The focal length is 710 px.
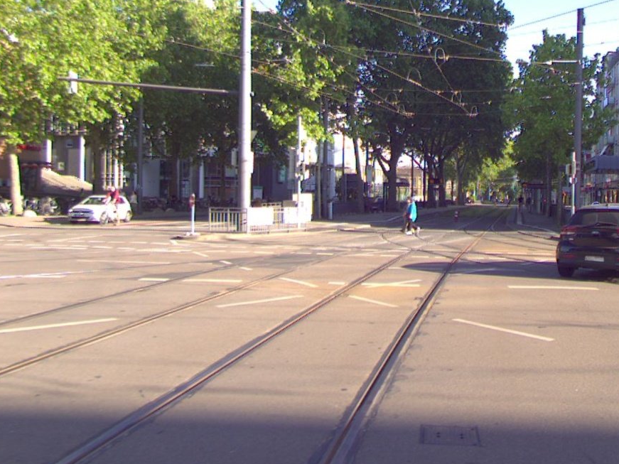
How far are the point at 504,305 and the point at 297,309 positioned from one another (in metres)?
2.69

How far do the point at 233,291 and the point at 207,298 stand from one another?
0.63 meters

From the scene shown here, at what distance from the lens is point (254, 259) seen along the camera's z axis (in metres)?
15.1

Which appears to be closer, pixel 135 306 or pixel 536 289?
pixel 135 306

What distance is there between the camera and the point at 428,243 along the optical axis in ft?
67.5

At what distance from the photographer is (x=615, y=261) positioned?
12.5 meters

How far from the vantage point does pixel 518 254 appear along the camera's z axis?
17.1m

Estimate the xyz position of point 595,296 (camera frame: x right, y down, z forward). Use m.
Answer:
(4.15, 0.91, 9.92)

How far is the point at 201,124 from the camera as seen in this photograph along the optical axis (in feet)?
212

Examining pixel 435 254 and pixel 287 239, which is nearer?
pixel 435 254

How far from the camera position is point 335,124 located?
128 feet

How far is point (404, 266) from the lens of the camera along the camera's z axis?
1421 cm

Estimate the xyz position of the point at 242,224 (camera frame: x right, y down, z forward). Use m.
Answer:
(-2.53, -0.27, 27.85)

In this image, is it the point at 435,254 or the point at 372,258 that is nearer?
the point at 372,258

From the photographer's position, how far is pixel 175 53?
56305 millimetres

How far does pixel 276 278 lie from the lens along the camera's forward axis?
11.8m

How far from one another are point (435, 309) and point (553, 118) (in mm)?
26656

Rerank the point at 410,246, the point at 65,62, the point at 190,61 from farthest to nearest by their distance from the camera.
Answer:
the point at 190,61
the point at 65,62
the point at 410,246

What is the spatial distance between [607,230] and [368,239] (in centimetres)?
1051

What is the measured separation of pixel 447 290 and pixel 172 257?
726 centimetres

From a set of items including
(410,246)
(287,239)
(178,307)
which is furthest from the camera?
(287,239)

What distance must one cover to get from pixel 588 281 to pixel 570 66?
92.1ft

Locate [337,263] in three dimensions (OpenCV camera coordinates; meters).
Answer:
(0.61, 0.61, 14.43)
